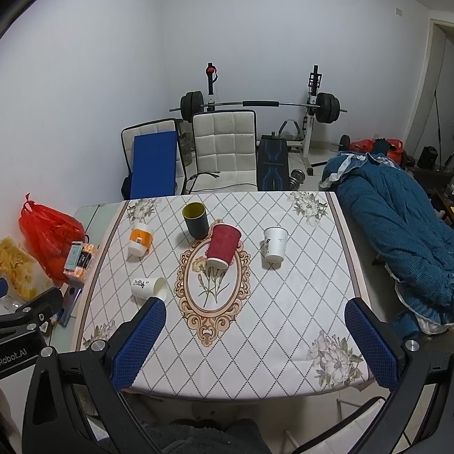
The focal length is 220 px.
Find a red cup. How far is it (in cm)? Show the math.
Position in the image: (224, 240)
Endpoints: (215, 268), (229, 225)
Span in the image = sqrt((229 - 215)**2 + (268 - 225)**2) = 45 px
Physical span ~ 12.4 cm
Depth = focal length * physical span / span in the image = 220 * 12.4 / 45 = 60.6 cm
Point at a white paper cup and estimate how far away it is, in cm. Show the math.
Position in the image: (275, 235)
Endpoints: (275, 263), (276, 226)
Span in the image = sqrt((276 - 275)**2 + (263 - 226)**2) = 37 px
Physical span ~ 10.3 cm
Depth = focal length * physical span / span in the image = 220 * 10.3 / 37 = 61.2 cm
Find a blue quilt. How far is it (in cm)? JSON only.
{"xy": [430, 264], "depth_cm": 89.7}
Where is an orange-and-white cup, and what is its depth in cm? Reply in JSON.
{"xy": [141, 238], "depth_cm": 59.1}
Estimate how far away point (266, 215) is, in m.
0.729
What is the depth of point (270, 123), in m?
2.137
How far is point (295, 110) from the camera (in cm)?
201.8
